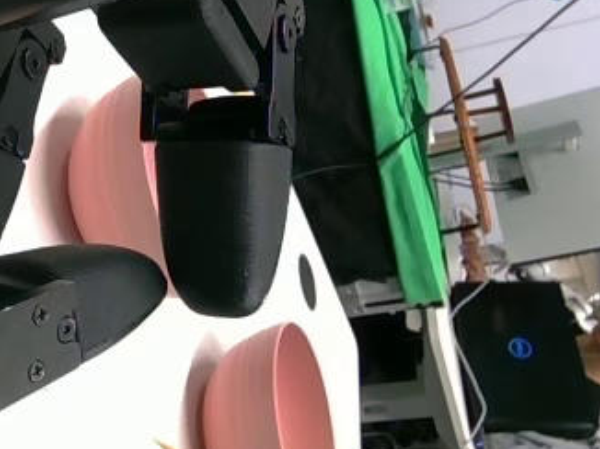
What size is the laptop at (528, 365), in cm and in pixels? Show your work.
Real size ≈ 36.5 cm
Opposite edges: (504, 282), (550, 435)
Size in pixels = √((550 − 504)² + (435 − 282)²) = 160 px
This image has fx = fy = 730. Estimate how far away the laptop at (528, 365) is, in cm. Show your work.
Depth = focal length × real size ÷ size in pixels = 730 × 36.5 ÷ 160 = 166.5 cm
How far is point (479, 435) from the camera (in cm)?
155.3
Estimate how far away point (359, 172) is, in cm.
113.9
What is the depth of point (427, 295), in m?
1.256
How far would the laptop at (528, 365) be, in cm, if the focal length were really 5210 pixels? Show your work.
Depth = focal length × real size ÷ size in pixels = 5210 × 36.5 ÷ 160 = 1188.5 cm
